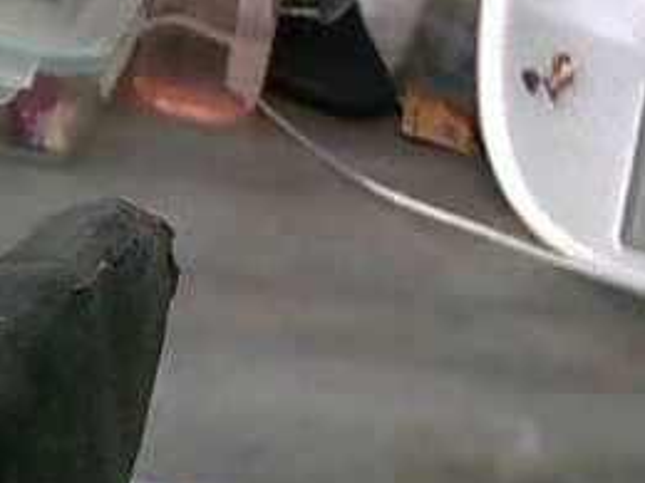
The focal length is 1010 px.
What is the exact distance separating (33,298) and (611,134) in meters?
0.425

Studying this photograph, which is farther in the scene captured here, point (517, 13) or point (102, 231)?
point (517, 13)

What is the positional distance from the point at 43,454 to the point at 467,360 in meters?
0.336

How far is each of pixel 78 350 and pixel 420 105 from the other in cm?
57.6

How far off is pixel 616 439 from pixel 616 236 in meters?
0.115

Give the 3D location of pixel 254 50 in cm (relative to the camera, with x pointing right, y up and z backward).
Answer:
(-3.8, 11.0, -56.8)

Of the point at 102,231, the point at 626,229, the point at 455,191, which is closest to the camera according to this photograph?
the point at 102,231

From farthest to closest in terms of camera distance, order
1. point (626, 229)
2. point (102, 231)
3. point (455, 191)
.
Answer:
point (455, 191)
point (626, 229)
point (102, 231)

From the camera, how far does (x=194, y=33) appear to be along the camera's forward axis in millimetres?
553

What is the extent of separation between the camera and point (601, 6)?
0.490 m

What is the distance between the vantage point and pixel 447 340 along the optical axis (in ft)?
1.337

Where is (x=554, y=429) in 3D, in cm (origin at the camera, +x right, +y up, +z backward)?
(8.5, -6.9, -36.7)

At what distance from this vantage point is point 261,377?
0.357m

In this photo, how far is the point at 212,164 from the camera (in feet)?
1.662

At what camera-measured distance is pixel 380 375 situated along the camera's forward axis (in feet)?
1.230

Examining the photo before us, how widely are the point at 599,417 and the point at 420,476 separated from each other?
9.2cm

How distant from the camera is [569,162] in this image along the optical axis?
46.2 centimetres

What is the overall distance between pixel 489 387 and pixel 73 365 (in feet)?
1.050

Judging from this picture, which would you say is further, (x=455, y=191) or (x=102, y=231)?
(x=455, y=191)

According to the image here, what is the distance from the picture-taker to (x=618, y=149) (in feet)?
1.524

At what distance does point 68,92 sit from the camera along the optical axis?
45.1 centimetres

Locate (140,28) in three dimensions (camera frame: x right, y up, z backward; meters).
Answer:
(-0.095, 0.113, -0.526)
